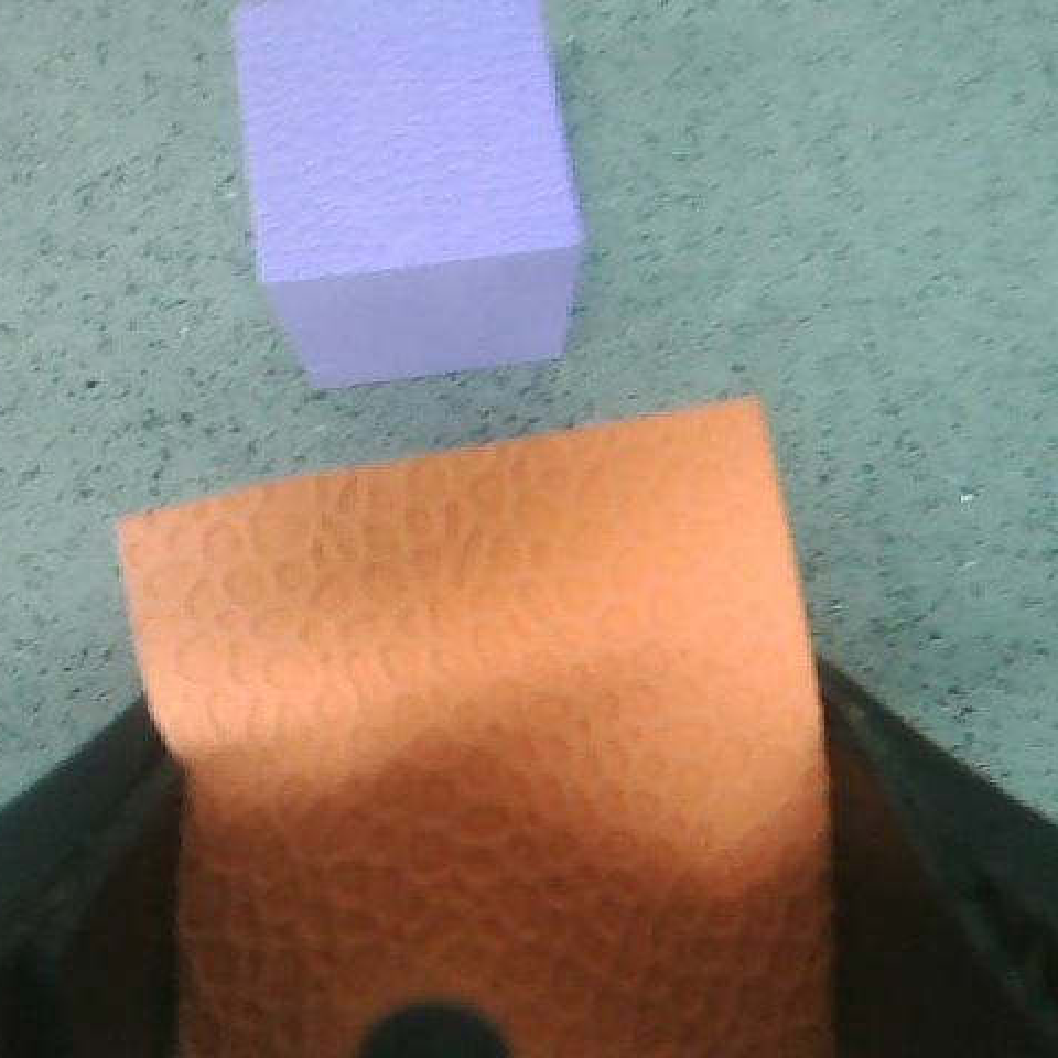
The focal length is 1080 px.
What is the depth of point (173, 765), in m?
0.093
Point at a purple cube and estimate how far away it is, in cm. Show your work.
Location: (415, 208)
Edge pixels: (252, 199), (568, 163)
Apparent size = √((568 − 252)² + (199 − 163)²) = 318 px
True size ≈ 5.9 cm
Depth = focal length × true size ÷ apparent size = 1080 × 5.9 ÷ 318 = 20.0 cm
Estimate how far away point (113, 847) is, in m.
0.080
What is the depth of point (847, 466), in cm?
25.0
